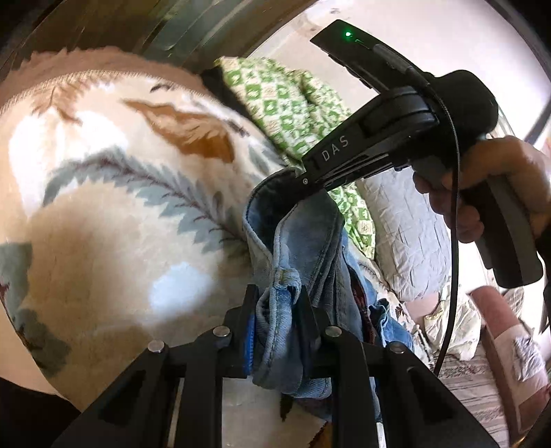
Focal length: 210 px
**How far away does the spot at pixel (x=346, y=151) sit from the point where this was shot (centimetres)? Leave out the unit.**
9.9

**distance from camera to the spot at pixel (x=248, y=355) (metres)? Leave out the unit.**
0.067

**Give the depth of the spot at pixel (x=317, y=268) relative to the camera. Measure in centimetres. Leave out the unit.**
13.7

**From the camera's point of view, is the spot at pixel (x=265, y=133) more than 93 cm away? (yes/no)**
no

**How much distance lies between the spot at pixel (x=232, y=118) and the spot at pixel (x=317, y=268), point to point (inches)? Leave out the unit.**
15.5

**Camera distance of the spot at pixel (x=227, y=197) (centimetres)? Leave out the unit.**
20.5

